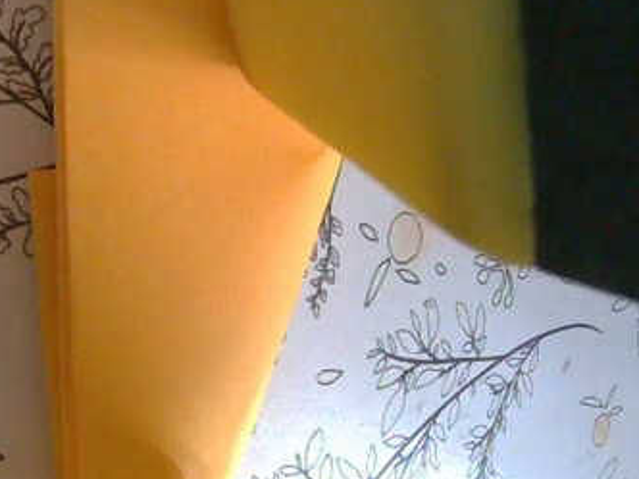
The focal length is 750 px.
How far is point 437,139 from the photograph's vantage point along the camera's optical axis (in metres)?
0.049

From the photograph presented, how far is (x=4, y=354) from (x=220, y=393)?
29mm

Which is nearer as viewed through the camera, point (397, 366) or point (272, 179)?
point (272, 179)

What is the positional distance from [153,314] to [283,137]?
0.092 feet

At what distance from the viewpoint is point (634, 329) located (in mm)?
198

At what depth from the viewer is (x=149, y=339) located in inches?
3.48

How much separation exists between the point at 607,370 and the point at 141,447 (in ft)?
0.442

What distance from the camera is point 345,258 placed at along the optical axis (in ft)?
0.394

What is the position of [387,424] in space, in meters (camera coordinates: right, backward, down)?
(0.011, -0.129, 0.032)

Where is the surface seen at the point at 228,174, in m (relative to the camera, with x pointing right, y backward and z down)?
(-0.011, -0.092, -0.008)

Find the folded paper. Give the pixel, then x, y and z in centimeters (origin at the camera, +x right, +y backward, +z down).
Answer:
[170, 193], at (-1.8, -8.8, -0.5)

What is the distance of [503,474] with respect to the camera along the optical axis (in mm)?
156

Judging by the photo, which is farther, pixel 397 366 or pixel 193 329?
pixel 397 366

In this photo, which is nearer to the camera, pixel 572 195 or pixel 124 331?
pixel 572 195

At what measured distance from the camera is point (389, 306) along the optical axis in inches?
5.05

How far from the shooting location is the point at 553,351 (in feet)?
0.553

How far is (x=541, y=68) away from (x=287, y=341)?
0.242 feet

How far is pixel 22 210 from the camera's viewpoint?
81mm
